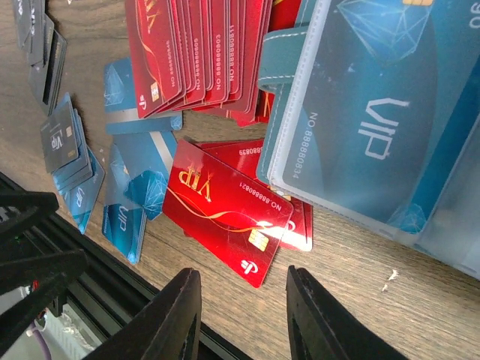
Should the blue card at (x=124, y=217) be moved right or left so that it lands in the horizontal middle of the photo?
(1) right (2) left

1

To get to the blue card at (x=124, y=217), must the red card at (x=230, y=224) move right or left in the picture?
(1) left (2) right

1

Does 6 cm of forward motion overshoot the blue card at (x=124, y=217), in terms of where the gripper's fingertips end up?
(1) Yes (2) No

2

